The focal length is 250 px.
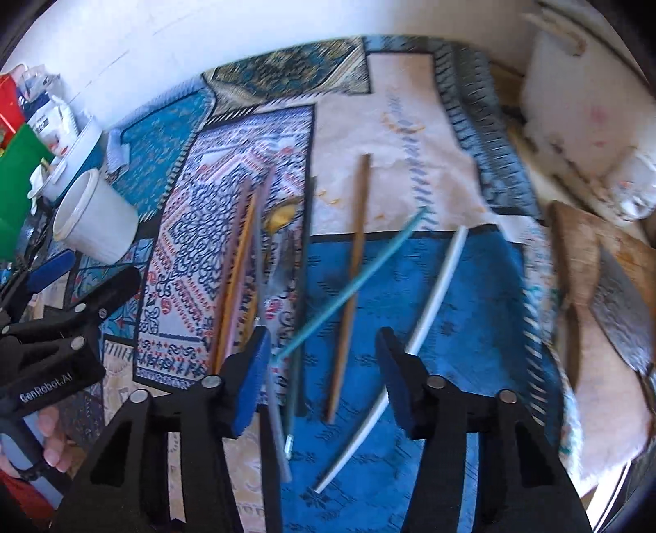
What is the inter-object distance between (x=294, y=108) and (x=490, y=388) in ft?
1.18

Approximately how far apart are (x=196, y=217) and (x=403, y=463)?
0.29m

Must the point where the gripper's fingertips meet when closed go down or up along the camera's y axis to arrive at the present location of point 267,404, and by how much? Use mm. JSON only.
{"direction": "down", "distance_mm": 62}

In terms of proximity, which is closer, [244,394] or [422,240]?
[244,394]

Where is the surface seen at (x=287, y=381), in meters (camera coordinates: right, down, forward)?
(-0.024, 0.080, 0.169)

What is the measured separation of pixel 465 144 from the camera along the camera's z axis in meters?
0.22

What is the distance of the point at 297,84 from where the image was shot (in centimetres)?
29.5

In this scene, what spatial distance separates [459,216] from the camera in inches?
7.44

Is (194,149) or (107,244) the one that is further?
(194,149)

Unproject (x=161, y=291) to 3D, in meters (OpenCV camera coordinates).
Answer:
(-0.156, 0.020, 0.213)

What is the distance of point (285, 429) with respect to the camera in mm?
156

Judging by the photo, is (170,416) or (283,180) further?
(283,180)

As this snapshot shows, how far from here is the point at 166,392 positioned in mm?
178

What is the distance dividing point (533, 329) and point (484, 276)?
5.9 cm

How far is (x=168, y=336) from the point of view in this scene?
7.69 inches

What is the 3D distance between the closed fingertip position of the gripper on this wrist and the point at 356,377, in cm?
5.6

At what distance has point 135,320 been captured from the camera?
0.21 m

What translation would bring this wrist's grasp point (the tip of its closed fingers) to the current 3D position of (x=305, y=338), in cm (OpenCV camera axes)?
(-1.2, 1.0, 4.1)

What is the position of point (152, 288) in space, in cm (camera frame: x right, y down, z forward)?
(-17.0, 1.8, 21.6)

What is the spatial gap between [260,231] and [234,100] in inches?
10.35

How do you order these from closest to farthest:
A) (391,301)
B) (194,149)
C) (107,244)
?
(391,301) < (107,244) < (194,149)

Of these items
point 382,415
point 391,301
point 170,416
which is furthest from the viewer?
point 391,301

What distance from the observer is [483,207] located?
180 mm

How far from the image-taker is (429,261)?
18.3 cm

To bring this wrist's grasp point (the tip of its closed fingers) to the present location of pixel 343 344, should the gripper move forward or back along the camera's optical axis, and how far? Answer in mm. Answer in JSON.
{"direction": "forward", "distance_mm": 42}

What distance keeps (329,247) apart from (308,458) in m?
0.17

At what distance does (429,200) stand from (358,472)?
225mm
